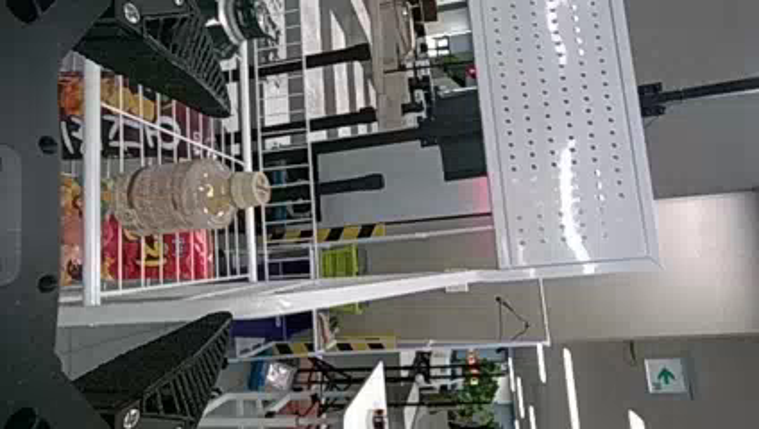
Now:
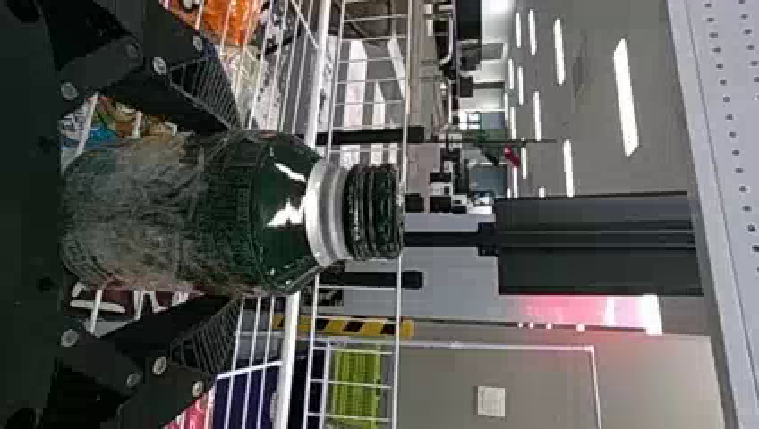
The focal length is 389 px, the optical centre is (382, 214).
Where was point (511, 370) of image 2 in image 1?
[469, 249]
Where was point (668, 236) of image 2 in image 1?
hidden
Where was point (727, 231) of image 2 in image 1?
[491, 47]
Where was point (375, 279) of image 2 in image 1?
[342, 185]
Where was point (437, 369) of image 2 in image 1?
[408, 259]
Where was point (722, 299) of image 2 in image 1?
[484, 84]
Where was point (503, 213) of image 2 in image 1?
[444, 106]
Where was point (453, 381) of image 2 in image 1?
[423, 267]
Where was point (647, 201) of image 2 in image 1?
hidden
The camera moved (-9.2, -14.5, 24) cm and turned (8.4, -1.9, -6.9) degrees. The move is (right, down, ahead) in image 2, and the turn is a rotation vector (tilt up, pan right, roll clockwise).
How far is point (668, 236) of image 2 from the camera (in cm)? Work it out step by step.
Same point in image 1: hidden, so can't triangulate
Estimated depth ≈ 117.5 cm
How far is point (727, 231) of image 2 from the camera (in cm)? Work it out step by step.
Same point in image 1: (491, 47)
Lens distortion: small
With the camera's turn undone = (491, 47) rotated by (-8.4, 1.9, 6.9) degrees = (515, 124)
Shift in x = 515 − 727 = -212 px
Pixels from centre = 515 − 382 = 133 px
Depth = (focal length × move right − pixels from centre × move ahead) ÷ shift = (389 × (-9.2) − 133 × 24) ÷ (-212) = (-3578.8 − 3192) ÷ (-212) = -6770.8 ÷ (-212) = 31.9 cm
